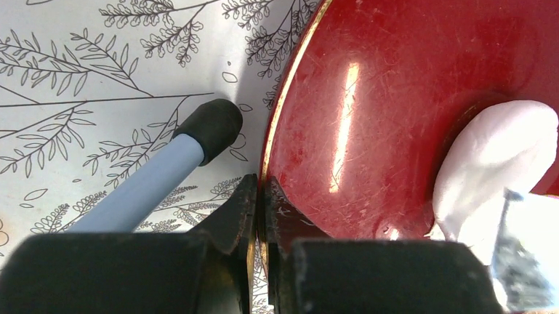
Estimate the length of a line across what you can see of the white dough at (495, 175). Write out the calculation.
Physical span ≈ 4.8 cm
Edges: (450, 148), (520, 191)
Apparent span = √((520 − 450)² + (191 − 148)²) = 82 px
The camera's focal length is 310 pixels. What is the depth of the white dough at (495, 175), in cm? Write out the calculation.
Depth = focal length × physical span ÷ apparent span = 310 × 4.8 ÷ 82 = 18.1 cm
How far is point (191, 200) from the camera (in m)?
0.148
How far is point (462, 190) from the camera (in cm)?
17.4
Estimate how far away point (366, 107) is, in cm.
14.9
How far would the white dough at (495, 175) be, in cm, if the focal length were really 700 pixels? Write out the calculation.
Depth = focal length × physical span ÷ apparent span = 700 × 4.8 ÷ 82 = 41.0 cm
